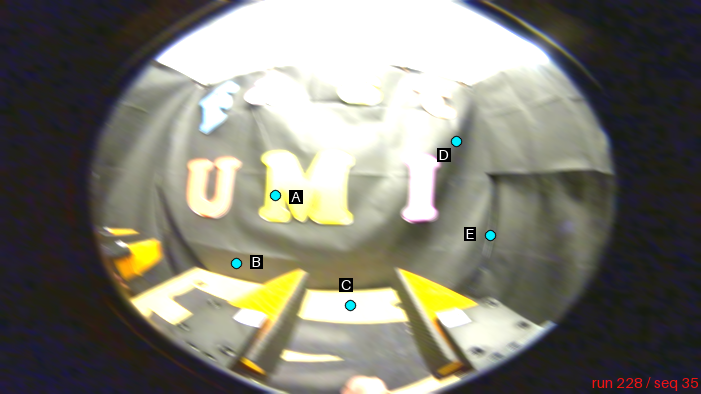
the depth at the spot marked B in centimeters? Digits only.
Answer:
62.5
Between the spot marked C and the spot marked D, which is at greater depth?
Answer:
spot marked D
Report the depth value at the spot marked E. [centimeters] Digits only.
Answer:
71.0
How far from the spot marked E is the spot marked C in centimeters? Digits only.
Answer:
81.1
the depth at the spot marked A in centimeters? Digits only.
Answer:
65.0
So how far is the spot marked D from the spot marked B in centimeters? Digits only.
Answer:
123.9
